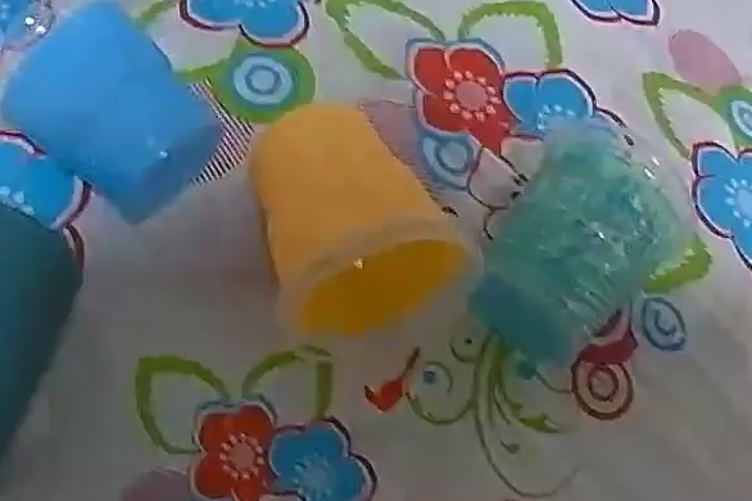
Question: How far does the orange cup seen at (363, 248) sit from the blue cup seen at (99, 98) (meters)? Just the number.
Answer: 0.12

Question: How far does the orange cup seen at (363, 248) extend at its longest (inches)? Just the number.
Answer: 4

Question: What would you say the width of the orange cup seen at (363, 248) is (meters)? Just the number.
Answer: 0.06

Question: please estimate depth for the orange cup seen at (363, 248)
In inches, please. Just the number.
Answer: 10

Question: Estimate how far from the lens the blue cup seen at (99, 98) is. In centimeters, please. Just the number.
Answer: 28

